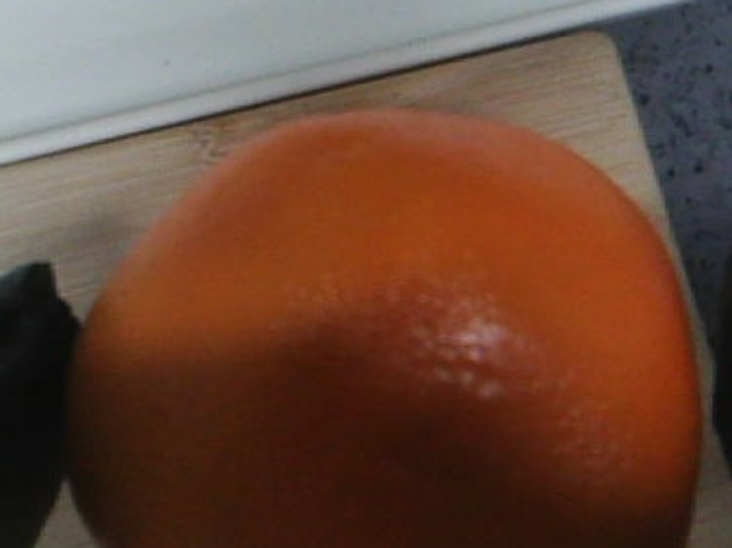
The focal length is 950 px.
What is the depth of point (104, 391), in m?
0.095
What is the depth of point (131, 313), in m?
0.098
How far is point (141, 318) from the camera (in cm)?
9.7
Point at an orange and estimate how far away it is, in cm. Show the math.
Pixel: (385, 392)
Edges: (73, 377), (695, 377)
Size in the image = 695 − 73 = 622 px
True size ≈ 6.4 cm
Distance from the camera = focal length × true size ÷ size in the image = 950 × 6.4 ÷ 622 = 9.8 cm
